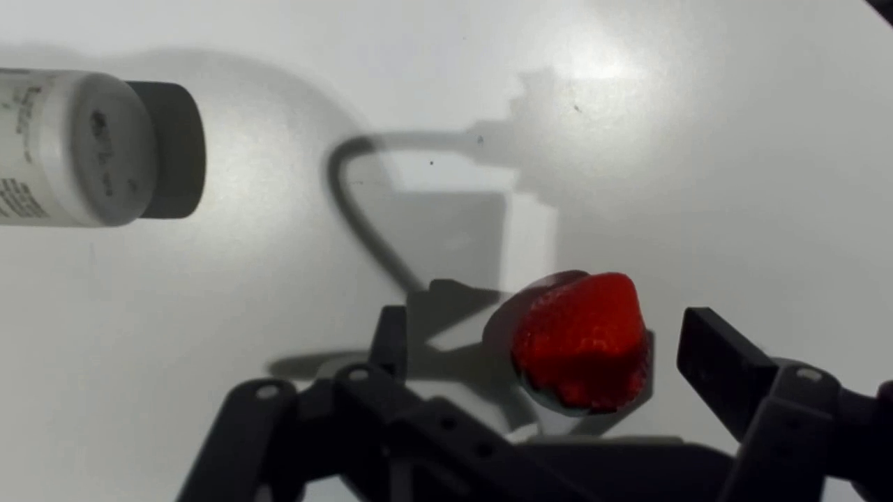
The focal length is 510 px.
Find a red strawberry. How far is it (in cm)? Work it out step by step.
Pixel: (586, 330)
Edges: (511, 357), (646, 337)
Size in the image = sqrt((646 - 511)^2 + (357 - 337)^2) = 136 px
Physical size ≈ 4.4 cm
Depth = focal length * physical size / size in the image = 510 * 4.4 / 136 = 16.5 cm
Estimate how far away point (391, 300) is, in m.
0.19
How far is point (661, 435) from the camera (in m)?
0.20
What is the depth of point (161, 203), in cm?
18.3
